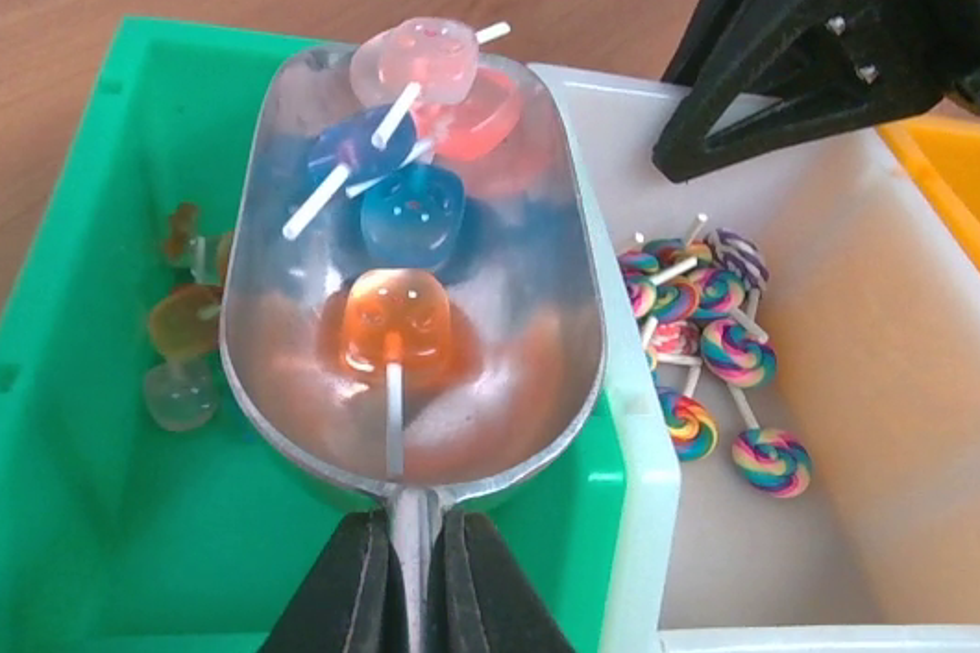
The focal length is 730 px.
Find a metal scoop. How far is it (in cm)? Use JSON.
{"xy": [516, 398], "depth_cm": 12.2}
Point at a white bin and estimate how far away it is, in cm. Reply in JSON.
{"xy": [840, 611], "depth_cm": 21.0}
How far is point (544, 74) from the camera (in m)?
0.22
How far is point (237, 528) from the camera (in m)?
0.20
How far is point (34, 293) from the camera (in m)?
0.15
